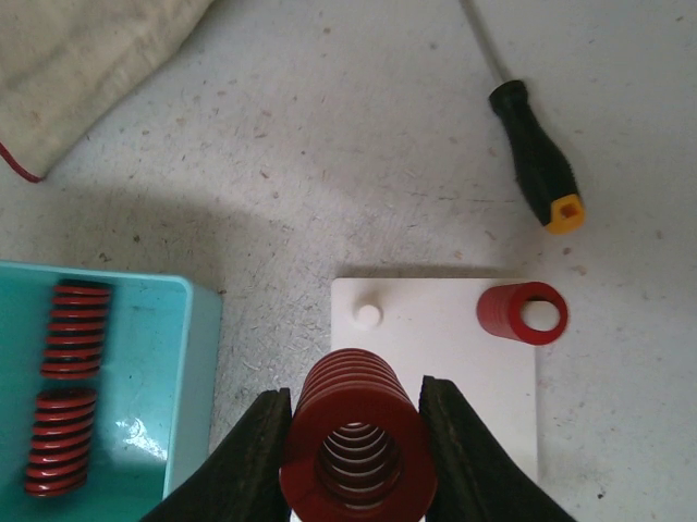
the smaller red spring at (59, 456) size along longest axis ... 0.056 meters.
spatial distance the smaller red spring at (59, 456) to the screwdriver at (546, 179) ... 0.314 meters.
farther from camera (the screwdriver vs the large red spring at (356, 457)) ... The screwdriver.
